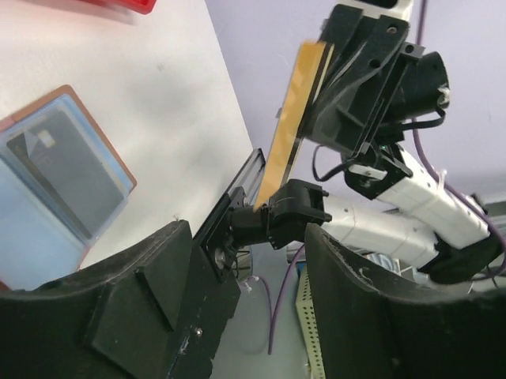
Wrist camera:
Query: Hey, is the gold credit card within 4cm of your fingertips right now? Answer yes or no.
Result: no
